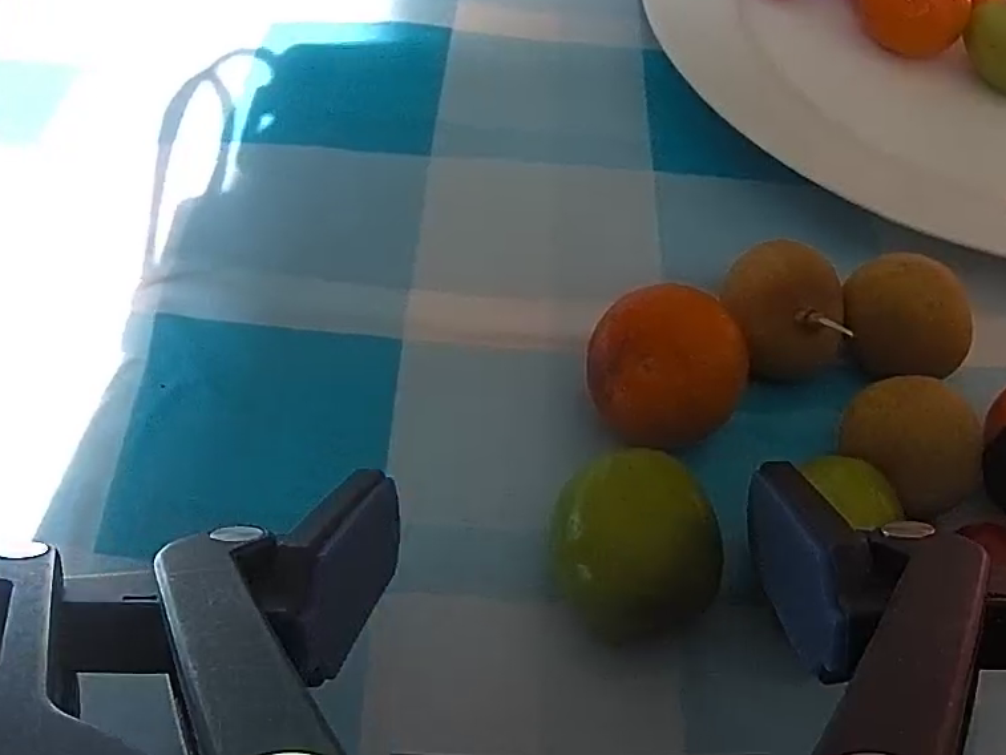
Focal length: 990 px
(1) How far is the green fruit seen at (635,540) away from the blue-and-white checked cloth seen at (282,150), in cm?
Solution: 14.3
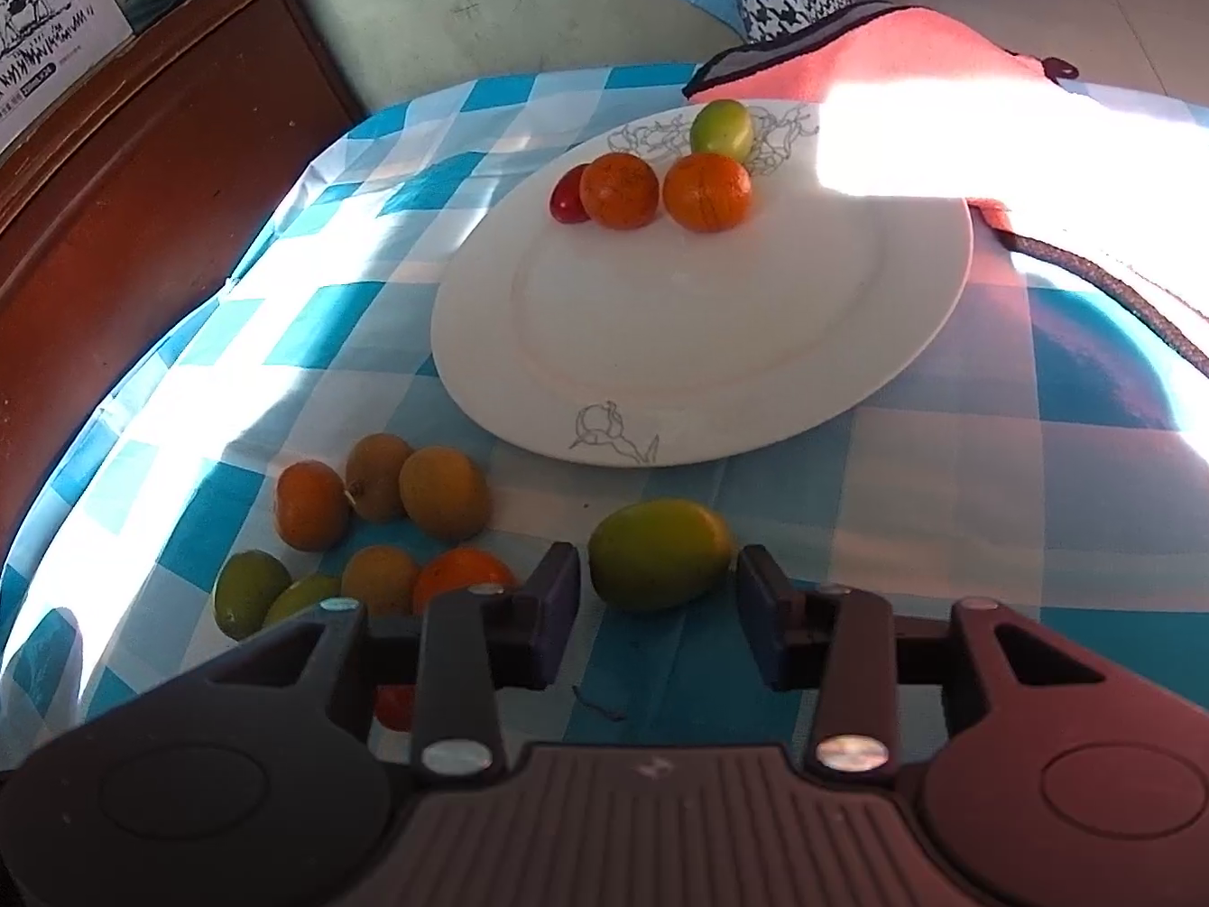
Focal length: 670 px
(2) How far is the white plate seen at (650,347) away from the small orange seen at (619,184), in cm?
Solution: 7.5
